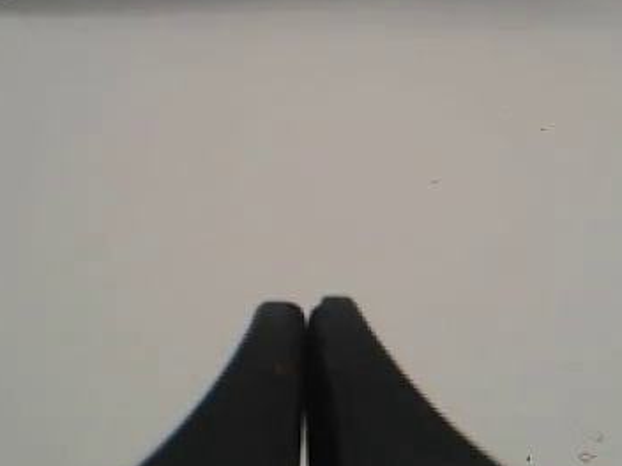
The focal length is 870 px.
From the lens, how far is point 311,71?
0.54 m

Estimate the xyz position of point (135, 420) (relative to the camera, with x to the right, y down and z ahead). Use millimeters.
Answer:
(-66, 70, 330)

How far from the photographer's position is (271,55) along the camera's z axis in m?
0.56

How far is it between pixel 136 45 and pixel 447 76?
21.0 cm

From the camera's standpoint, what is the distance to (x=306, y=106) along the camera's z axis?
0.51 meters

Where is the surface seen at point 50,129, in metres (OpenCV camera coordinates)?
(-0.149, -0.059, 0.494)

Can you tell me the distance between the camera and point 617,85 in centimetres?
51.3

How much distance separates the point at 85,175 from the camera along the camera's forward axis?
1.503ft

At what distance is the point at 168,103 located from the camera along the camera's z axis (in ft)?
1.69

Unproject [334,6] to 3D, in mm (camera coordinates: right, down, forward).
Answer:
(17, -163, 616)

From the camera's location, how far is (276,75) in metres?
0.54

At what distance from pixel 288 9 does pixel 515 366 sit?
0.35 metres

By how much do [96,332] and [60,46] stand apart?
0.928 feet

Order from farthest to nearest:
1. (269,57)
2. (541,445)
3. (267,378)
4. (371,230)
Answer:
(269,57)
(371,230)
(541,445)
(267,378)

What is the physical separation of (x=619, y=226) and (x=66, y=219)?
0.869 feet

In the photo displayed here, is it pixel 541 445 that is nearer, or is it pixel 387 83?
pixel 541 445

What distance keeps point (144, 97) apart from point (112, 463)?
26.3 centimetres

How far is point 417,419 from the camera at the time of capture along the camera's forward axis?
0.09m

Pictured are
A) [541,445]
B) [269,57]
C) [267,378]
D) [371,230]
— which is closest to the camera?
[267,378]

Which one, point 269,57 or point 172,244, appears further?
point 269,57

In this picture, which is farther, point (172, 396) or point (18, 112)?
point (18, 112)

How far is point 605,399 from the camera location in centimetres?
33.1

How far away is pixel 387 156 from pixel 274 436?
38.3 centimetres
